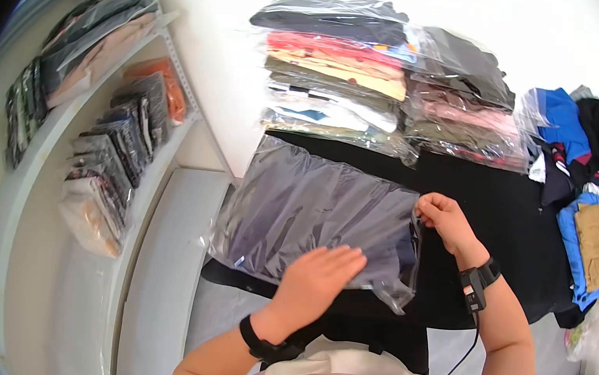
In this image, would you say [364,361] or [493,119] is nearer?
[364,361]

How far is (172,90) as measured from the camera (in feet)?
2.42

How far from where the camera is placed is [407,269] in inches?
13.18

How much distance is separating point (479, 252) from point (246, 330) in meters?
0.36

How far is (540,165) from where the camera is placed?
1.491 ft

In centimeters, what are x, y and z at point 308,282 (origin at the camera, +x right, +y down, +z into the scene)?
(1.0, 12.1, 29.1)

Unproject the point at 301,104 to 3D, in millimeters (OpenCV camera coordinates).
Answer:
(2, -178, 494)

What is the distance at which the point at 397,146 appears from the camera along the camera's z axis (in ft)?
1.65

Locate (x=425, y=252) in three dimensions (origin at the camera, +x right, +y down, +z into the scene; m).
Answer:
(0.283, 0.143, 0.472)

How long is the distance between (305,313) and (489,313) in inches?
10.87

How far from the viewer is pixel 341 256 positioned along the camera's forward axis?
0.32m

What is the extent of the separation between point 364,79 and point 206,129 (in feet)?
2.88

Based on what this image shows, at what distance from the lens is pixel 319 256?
331 mm

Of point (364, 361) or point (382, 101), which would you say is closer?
point (364, 361)

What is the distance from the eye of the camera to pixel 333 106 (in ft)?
1.60

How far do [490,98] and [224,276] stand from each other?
629 millimetres

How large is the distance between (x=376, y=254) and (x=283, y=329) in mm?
172

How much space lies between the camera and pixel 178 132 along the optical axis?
2.648 ft

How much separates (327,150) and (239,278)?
0.36 meters

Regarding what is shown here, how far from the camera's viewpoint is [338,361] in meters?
0.29
